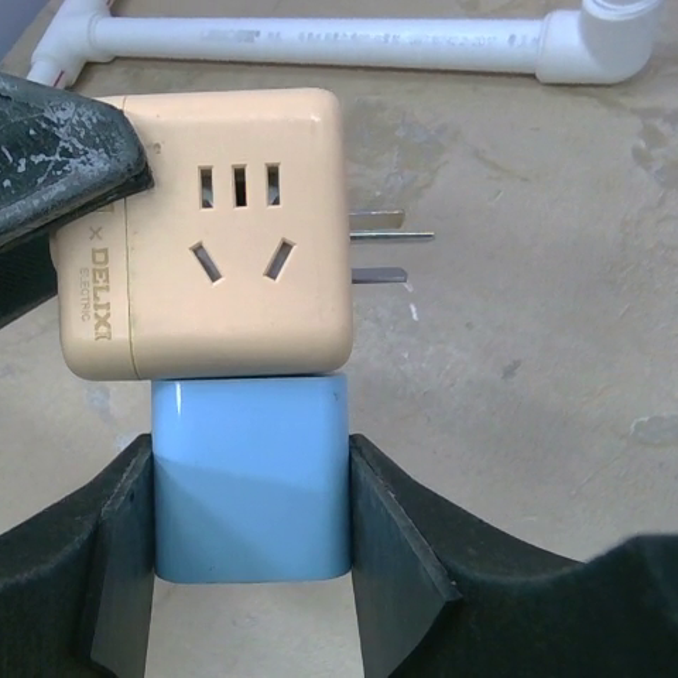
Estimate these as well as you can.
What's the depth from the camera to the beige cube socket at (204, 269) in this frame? about 11.6 centimeters
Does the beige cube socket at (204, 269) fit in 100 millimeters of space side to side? yep
